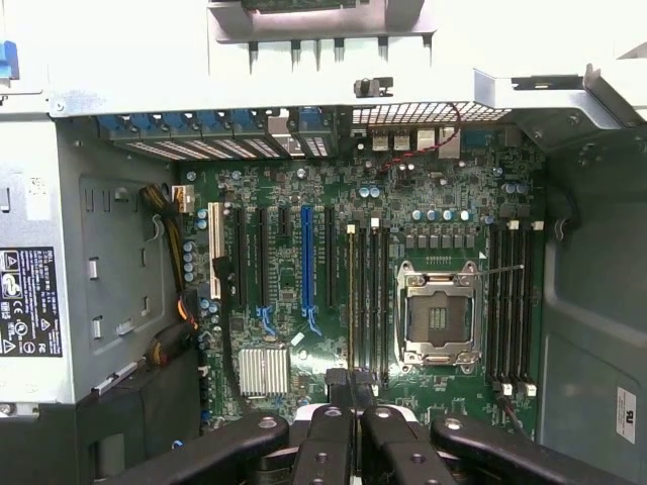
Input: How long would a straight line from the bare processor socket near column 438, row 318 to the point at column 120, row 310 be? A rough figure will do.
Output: 257 millimetres
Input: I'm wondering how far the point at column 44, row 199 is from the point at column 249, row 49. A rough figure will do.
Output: 233 millimetres
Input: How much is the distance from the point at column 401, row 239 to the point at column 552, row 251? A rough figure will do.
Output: 129 millimetres
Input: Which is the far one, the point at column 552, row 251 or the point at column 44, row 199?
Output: the point at column 552, row 251
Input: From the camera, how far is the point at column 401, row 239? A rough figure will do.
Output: 353 millimetres
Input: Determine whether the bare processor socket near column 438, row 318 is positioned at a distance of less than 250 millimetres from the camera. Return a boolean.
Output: false
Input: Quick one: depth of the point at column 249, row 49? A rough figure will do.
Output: 368 millimetres
